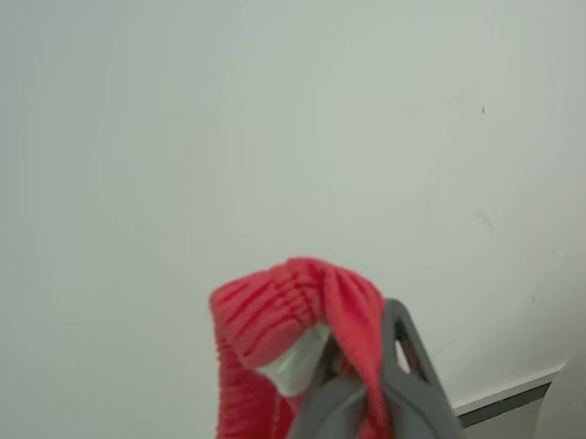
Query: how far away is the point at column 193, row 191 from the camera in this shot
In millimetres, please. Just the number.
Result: 568
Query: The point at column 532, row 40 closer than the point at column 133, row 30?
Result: no
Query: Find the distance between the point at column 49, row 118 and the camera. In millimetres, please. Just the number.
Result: 513
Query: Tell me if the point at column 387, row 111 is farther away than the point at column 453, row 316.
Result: no
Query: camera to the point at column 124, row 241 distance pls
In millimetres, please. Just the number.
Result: 565
